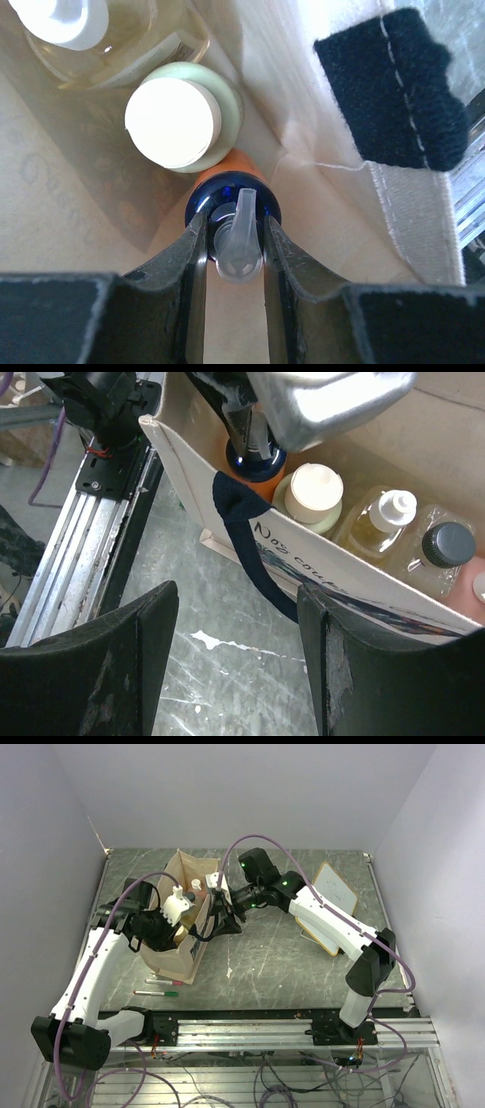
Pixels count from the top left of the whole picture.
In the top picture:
[INFO] the orange bottle @ 233,176/the pale green bottle @ 173,121 closer to jaws: orange bottle
